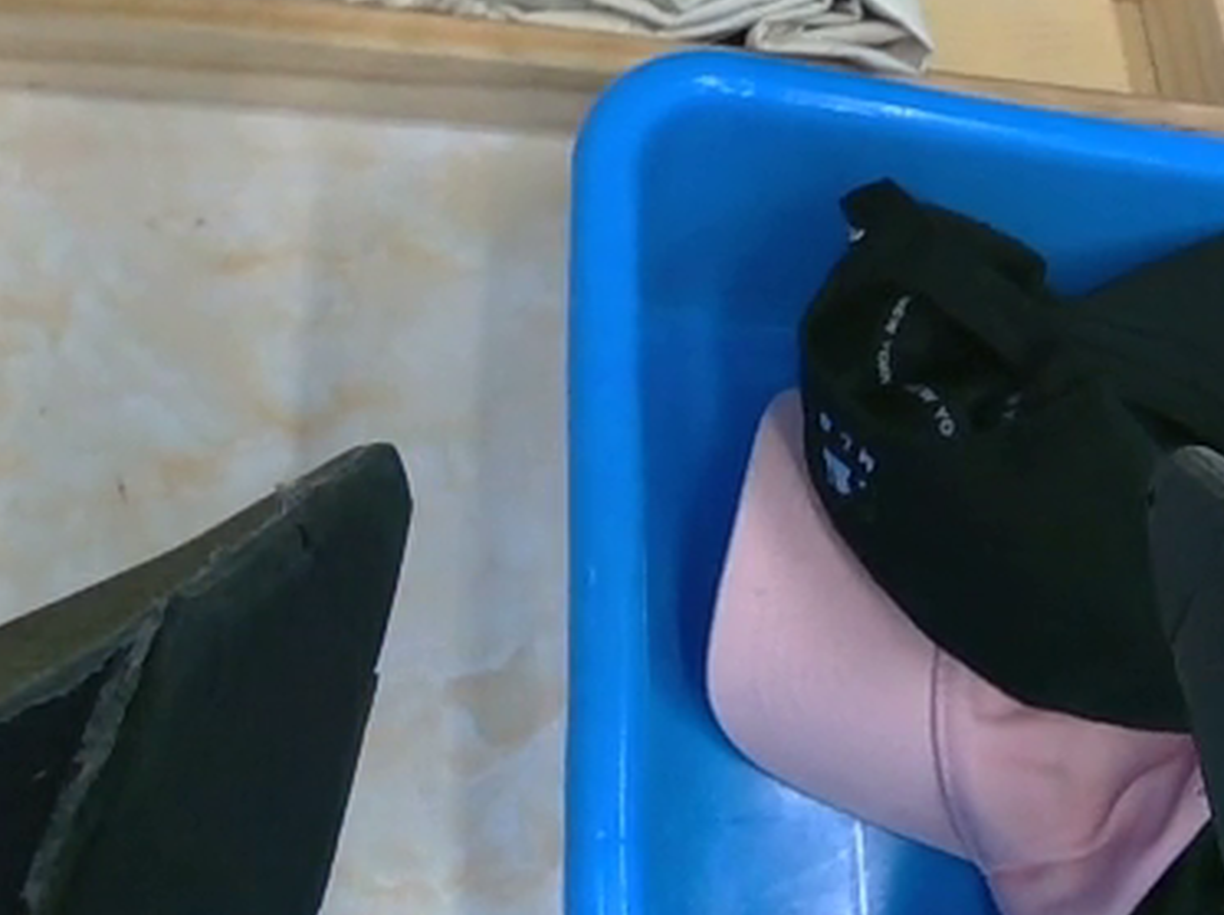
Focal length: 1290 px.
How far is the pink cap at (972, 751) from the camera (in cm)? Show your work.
Real size ≈ 16.6 cm
Opposite edges: (731, 541), (1139, 897)
Apparent size = sqrt((1139 - 731)^2 + (897 - 541)^2) = 541 px
Depth = focal length * real size / apparent size = 1290 * 16.6 / 541 = 39.6 cm
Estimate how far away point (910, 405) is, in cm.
36.1
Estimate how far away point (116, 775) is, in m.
0.086
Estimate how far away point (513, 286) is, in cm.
45.4
